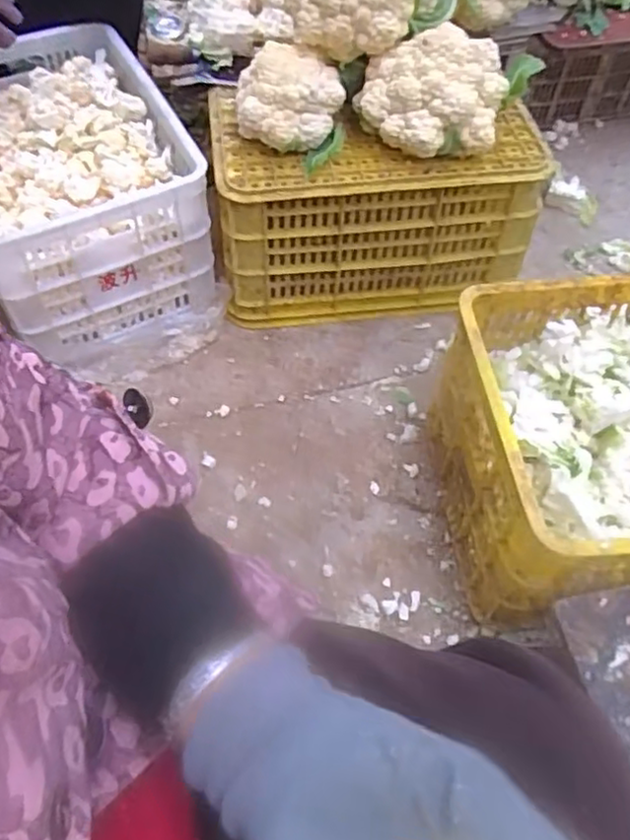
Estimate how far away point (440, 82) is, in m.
0.932
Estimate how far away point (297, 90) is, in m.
0.970
